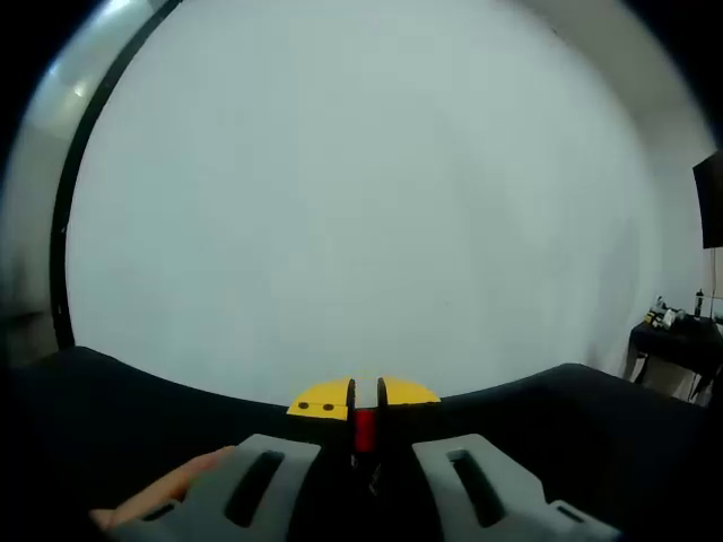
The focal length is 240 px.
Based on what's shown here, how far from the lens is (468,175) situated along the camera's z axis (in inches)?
13.14

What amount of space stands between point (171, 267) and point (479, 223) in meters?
0.475

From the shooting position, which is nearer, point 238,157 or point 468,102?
point 238,157

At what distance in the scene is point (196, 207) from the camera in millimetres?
265

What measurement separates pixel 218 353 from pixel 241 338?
1.98 inches

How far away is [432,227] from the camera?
0.328 m

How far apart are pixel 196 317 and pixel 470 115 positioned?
21.81 inches

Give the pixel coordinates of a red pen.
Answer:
[364, 429]

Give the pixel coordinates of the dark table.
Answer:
(103, 395)

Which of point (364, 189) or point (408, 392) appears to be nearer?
point (408, 392)

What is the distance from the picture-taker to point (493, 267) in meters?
0.350

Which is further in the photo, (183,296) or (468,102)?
(468,102)

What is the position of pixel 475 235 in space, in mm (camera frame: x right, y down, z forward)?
(167, -54, 341)

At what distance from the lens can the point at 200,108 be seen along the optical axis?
0.250 meters

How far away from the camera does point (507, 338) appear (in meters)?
0.365

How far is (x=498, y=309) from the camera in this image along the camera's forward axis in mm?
357

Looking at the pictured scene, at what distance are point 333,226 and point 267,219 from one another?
89 mm

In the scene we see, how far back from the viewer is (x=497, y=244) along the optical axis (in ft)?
1.146

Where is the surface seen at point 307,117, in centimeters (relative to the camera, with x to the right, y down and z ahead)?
(-8.6, -22.0, 28.6)
